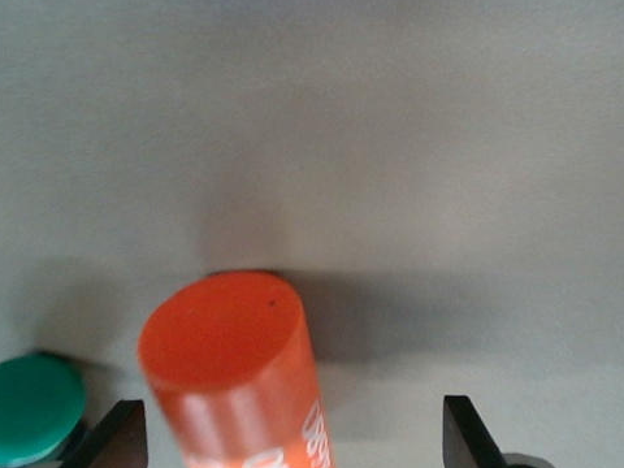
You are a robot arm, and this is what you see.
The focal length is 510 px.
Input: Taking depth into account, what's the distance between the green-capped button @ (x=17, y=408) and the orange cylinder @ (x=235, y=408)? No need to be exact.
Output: Approximately 4in.
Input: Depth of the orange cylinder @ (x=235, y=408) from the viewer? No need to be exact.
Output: Approximately 5in.
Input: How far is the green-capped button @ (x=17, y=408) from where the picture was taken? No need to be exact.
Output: Approximately 7in.
